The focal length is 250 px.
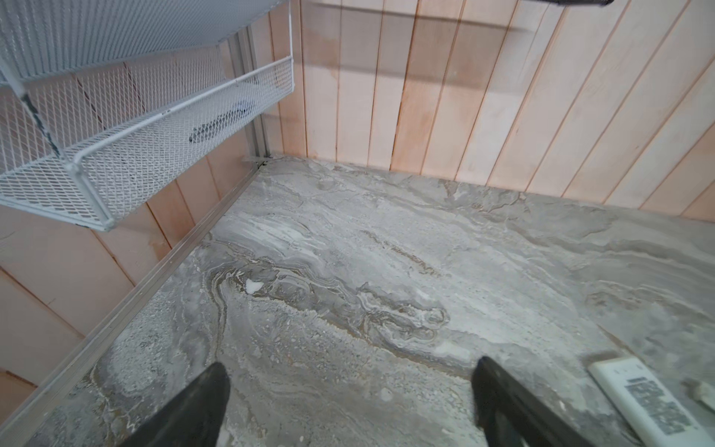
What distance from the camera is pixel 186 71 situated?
0.33 meters

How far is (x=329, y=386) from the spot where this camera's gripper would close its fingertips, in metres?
0.15

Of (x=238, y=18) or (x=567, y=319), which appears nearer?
(x=567, y=319)

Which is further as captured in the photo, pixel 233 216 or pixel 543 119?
pixel 543 119

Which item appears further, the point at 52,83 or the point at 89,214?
the point at 52,83

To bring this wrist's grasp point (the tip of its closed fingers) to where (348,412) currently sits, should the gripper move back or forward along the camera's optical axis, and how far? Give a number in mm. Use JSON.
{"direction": "forward", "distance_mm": 119}

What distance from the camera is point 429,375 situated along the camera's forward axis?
0.778 feet

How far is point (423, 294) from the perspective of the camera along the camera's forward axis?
30.1 cm

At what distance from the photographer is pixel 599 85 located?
15.59 inches

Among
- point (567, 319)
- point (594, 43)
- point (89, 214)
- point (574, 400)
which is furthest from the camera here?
point (594, 43)

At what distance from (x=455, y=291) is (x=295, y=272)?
0.652 feet

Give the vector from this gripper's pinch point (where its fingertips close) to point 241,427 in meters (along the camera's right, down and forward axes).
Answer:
(-0.086, 0.097, 0.108)

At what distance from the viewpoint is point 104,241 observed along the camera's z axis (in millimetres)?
288

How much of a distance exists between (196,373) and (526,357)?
12.62 inches

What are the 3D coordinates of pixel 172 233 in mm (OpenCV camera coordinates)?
(-269, 4, 381)

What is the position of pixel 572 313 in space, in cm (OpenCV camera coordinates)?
(26.1, 9.0, 29.3)

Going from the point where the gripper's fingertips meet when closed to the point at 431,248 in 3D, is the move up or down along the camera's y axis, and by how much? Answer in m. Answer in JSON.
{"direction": "up", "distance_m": 0.027}

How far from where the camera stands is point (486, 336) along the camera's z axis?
0.878 feet

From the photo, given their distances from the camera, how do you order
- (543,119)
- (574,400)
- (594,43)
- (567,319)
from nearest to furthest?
(574,400) → (567,319) → (594,43) → (543,119)

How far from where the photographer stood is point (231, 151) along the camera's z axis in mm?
489

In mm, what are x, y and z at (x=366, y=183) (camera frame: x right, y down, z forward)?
(32, -82, 468)

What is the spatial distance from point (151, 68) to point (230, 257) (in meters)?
0.22

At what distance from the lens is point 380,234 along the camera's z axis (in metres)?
0.37

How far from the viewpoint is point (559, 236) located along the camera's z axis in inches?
15.40

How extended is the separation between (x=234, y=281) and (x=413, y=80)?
41.9 cm

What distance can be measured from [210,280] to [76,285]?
0.427 ft

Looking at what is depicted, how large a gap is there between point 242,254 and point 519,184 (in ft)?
1.74
